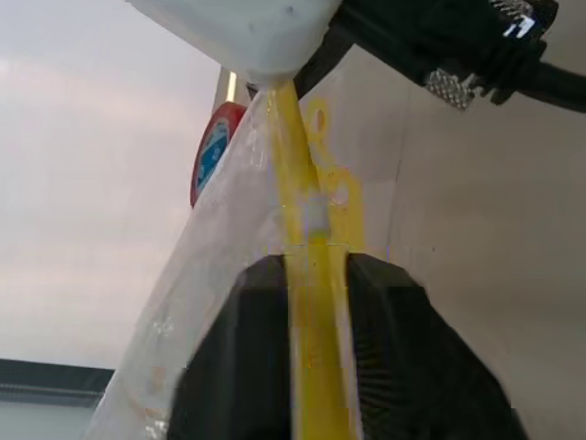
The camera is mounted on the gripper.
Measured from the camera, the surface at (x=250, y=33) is 0.081 m away.
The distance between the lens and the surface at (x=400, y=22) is 0.085 m.
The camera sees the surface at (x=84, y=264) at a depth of 0.794 m.
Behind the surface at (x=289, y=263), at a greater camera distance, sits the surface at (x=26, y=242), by 0.650 m.
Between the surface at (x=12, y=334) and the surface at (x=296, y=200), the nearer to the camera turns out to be the surface at (x=296, y=200).
